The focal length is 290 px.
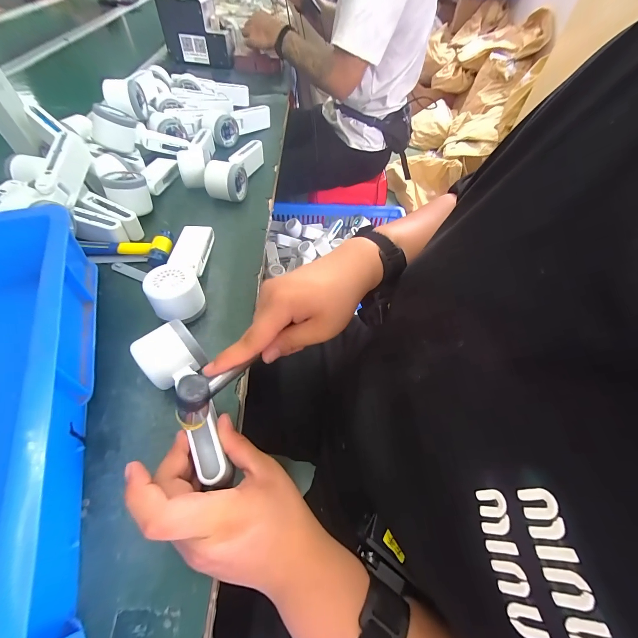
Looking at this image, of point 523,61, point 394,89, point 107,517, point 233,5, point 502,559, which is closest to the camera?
point 502,559

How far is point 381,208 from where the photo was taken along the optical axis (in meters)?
1.09

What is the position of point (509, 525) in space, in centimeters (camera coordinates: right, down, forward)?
(10.4, 11.3, 15.8)

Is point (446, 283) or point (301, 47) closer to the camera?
point (446, 283)

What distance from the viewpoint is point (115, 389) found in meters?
0.31

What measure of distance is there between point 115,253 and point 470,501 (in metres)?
0.49

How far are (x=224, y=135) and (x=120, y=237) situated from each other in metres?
0.33

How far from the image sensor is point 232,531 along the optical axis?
0.634 feet

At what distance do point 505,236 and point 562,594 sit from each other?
0.672 ft

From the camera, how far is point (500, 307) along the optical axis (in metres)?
0.20

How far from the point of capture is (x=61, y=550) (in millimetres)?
219

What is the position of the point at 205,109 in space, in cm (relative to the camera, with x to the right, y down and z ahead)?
(-25.0, -46.2, 63.9)

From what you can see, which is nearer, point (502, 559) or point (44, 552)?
point (502, 559)

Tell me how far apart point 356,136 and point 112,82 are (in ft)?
2.28

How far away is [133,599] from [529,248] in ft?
1.27

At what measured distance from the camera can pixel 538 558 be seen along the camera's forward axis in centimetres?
14.4

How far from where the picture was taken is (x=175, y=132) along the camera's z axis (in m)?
0.57

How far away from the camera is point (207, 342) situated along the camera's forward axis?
34.6 cm

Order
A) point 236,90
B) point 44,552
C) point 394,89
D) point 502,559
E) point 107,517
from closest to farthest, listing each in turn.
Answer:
point 502,559, point 44,552, point 107,517, point 236,90, point 394,89

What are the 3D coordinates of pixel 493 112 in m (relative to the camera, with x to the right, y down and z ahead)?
(1.153, -1.363, 1.910)

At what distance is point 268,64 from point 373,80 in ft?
1.07

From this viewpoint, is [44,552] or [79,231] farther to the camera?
[79,231]

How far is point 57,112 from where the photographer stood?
154.2 cm
